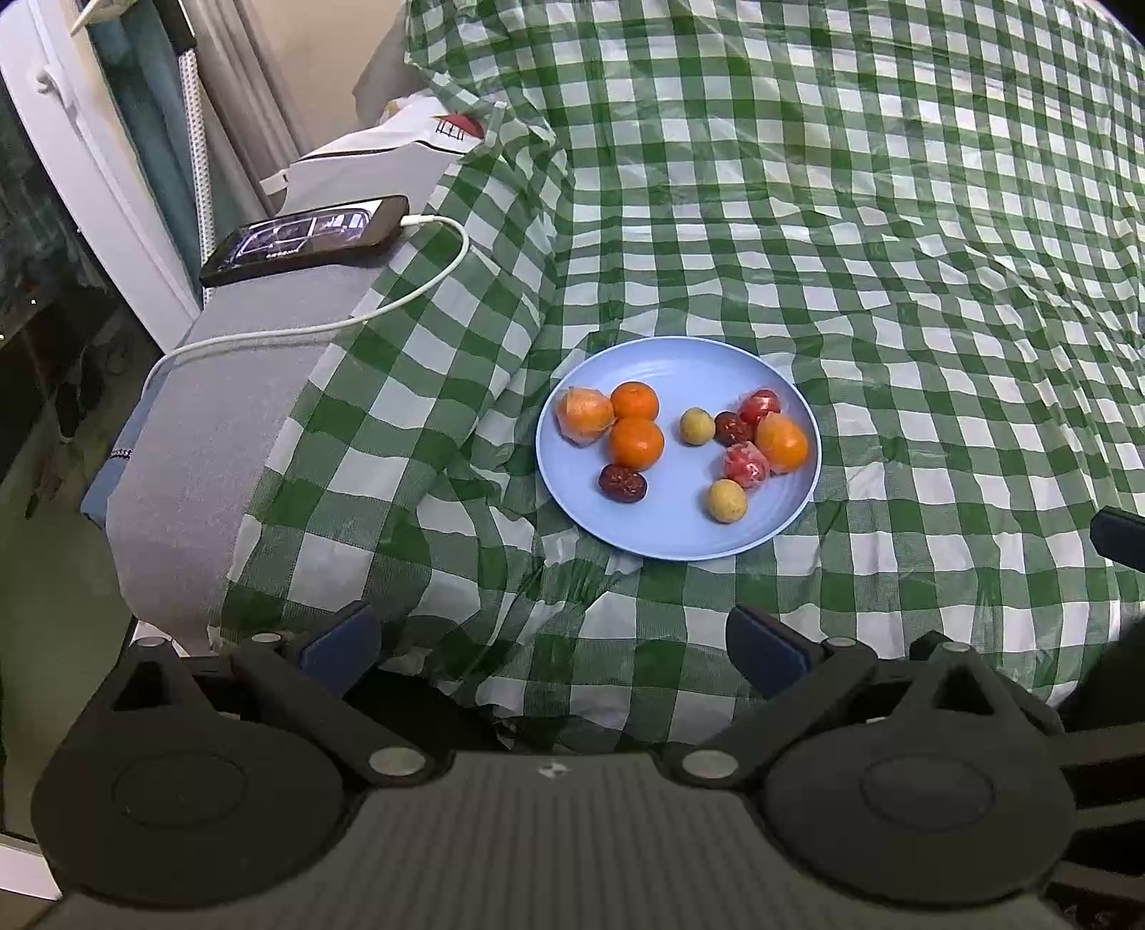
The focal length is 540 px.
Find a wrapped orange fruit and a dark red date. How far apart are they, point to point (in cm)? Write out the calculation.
Wrapped orange fruit: pixel (585, 417), depth ≈ 37.2 cm
Dark red date: pixel (623, 483), depth ≈ 34.9 cm
Difference in the image plane ≈ 5.2 cm
Depth difference = 37.2 - 34.9 = 2.3 cm
Total distance = sqrt(difference in the image plane^2 + depth difference^2) = sqrt(5.2^2 + 2.3^2) = 5.7 cm
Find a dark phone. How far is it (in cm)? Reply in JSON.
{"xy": [305, 240], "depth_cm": 32.4}
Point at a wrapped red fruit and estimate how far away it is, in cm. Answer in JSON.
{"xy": [746, 466], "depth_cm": 33.5}
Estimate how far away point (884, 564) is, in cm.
30.4
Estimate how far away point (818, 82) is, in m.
0.47
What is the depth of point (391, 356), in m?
0.31
